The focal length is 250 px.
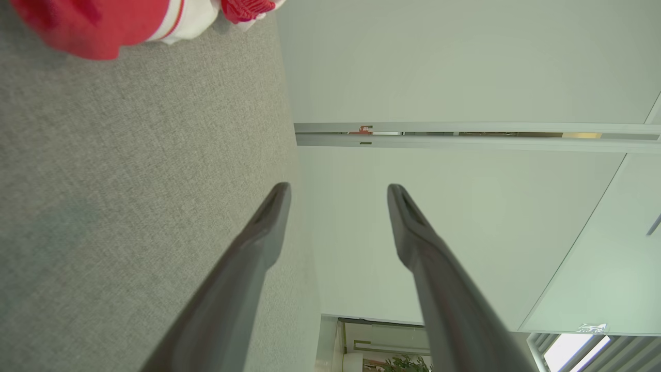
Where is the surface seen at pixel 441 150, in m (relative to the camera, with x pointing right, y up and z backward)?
(0.329, 0.082, -0.740)

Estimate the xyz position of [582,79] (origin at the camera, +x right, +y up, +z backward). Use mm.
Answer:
(621, 243, -589)

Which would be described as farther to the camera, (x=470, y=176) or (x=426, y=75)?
(x=470, y=176)

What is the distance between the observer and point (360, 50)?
2.068ft

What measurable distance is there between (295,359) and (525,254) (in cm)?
87.9

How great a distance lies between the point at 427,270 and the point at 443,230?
90.3 centimetres

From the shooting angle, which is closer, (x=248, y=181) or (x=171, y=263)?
(x=171, y=263)

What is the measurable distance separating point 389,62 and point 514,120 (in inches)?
14.71

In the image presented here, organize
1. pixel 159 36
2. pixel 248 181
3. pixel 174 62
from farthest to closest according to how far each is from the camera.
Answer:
pixel 248 181 → pixel 174 62 → pixel 159 36

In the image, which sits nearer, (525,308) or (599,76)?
(599,76)

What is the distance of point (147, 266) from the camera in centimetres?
14.9

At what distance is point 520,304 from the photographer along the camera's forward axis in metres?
1.017

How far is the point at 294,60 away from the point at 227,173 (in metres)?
0.537

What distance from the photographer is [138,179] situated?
0.460 ft

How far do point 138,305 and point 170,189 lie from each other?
0.071 meters

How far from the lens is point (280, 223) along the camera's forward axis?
3.55 inches

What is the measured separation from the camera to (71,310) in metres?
0.110

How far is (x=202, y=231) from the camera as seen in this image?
0.193 metres

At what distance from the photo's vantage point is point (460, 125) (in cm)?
69.7

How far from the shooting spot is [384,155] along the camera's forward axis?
772mm

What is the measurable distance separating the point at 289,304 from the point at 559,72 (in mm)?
802

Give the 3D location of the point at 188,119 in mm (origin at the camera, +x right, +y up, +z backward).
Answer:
(-99, 41, -175)

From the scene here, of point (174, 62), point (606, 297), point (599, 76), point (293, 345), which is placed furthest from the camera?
point (606, 297)
